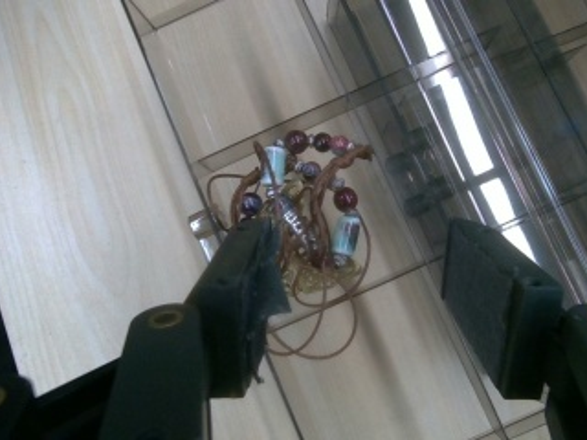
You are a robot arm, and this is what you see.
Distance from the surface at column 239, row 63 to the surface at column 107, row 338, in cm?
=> 17.5 centimeters
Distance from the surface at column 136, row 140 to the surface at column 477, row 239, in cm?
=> 20.8 centimeters
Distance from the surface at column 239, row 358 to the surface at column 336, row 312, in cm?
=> 15.6 centimeters
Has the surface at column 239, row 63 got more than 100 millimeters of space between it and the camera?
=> yes
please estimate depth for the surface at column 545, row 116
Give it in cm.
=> 23.4 centimeters
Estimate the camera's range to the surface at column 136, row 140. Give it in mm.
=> 239 millimeters
